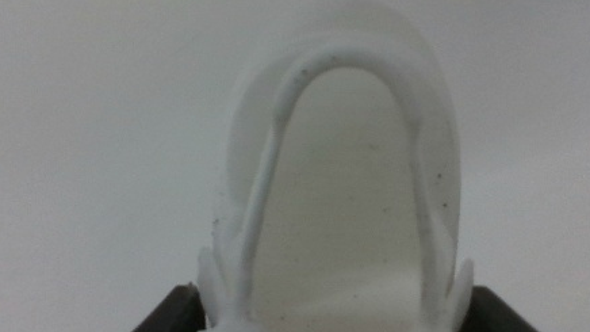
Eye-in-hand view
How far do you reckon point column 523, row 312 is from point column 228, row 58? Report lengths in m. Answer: roughly 0.147 meters
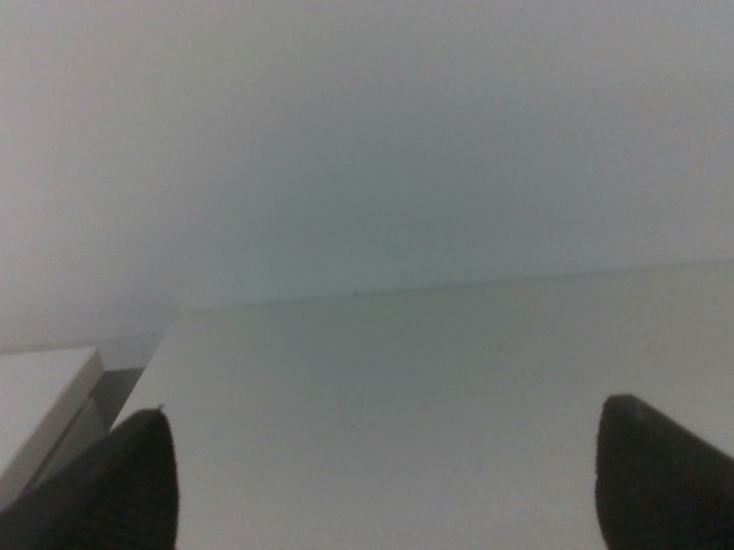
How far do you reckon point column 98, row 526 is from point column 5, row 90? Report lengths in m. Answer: roughly 0.597 meters
